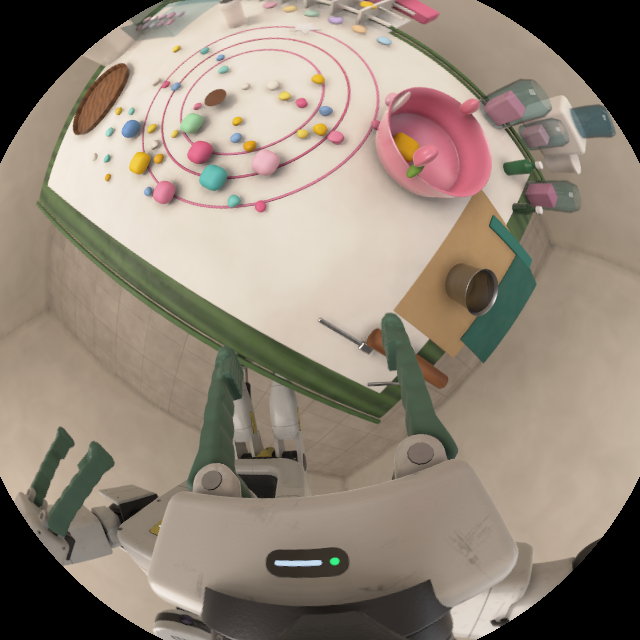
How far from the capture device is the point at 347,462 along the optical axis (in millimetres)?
2068

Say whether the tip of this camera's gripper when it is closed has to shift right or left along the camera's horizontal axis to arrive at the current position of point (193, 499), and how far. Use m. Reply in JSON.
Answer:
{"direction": "left", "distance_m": 0.030}

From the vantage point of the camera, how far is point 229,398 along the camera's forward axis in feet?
0.414

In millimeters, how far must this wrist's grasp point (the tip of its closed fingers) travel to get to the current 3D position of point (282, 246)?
336

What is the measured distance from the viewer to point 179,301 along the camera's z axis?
0.482 meters

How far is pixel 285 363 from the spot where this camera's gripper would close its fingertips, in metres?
0.415

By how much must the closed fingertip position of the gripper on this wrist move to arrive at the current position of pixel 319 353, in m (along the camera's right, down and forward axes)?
(0.008, 0.066, 0.385)

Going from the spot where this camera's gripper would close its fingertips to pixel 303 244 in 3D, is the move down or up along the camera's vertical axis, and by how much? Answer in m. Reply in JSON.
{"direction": "up", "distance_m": 0.187}

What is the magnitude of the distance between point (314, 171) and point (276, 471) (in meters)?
0.774

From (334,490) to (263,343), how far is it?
2.490 meters

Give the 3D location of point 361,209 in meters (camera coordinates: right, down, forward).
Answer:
(0.091, -0.242, 0.421)

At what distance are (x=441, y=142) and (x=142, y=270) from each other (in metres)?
0.851

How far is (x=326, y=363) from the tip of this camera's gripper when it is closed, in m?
0.411

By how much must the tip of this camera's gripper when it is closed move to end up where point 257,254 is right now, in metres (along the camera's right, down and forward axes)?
(-0.130, -0.168, 0.275)

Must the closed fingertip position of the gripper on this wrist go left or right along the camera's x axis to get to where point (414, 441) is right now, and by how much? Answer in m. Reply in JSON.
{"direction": "right", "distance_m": 0.043}

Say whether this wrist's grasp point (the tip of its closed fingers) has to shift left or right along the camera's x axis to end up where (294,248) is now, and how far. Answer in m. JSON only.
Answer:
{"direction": "left", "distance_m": 0.047}

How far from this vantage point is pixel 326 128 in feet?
1.082

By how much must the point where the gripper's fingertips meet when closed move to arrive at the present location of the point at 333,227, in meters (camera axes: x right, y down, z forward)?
(0.038, -0.223, 0.261)

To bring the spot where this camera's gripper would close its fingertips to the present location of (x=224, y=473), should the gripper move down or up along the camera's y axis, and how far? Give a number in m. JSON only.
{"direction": "down", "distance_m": 0.035}

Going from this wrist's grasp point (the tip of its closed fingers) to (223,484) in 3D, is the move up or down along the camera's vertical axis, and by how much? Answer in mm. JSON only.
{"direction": "down", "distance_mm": 37}
